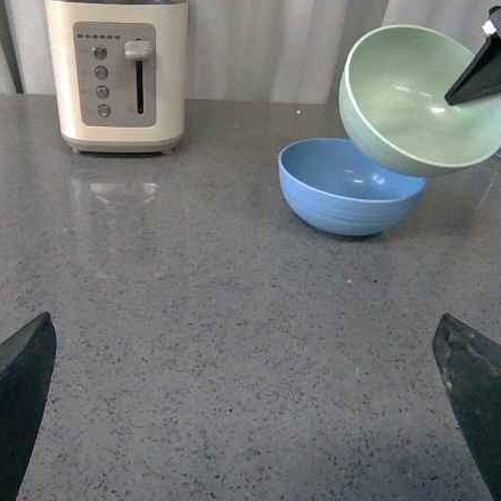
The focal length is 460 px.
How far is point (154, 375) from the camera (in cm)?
28.2
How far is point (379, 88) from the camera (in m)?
0.420
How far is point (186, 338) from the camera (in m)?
0.309
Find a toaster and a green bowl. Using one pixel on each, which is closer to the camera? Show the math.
Toaster: pixel (118, 27), depth ≈ 46.2 cm
Green bowl: pixel (401, 68), depth ≈ 41.8 cm
Depths: 41.8 < 46.2
Answer: green bowl
